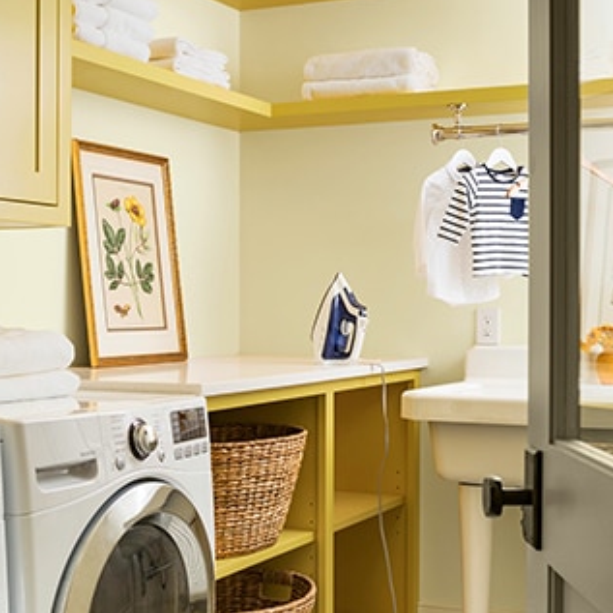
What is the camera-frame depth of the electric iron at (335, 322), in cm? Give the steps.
Edges: (341, 273), (324, 361)
Actual span across the view ≈ 25.5 cm
Apparent span = √((341 - 324)² + (361 - 273)²) = 90 px
Focal length ≈ 1210 px
Distance from the camera = focal length × actual span / apparent span = 1210 × 25.5 / 90 = 342.8 cm
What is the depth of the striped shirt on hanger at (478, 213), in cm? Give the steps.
Edges: (484, 162), (484, 276)
Actual span across the view ≈ 32.7 cm
Apparent span = 276 - 162 = 114 px
Distance from the camera = focal length × actual span / apparent span = 1210 × 32.7 / 114 = 347.1 cm
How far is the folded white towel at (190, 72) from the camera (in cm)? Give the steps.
Edges: (152, 57), (230, 79)
Actual span across the view ≈ 23.0 cm
Apparent span = √((230 - 152)² + (79 - 57)²) = 81 px
Distance from the camera = focal length × actual span / apparent span = 1210 × 23.0 / 81 = 343.6 cm
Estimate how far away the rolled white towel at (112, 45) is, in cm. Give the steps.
Edges: (74, 29), (149, 52)
Actual span across the view ≈ 19.6 cm
Apparent span = √((149 - 74)² + (52 - 29)²) = 78 px
Distance from the camera = focal length × actual span / apparent span = 1210 × 19.6 / 78 = 304.1 cm
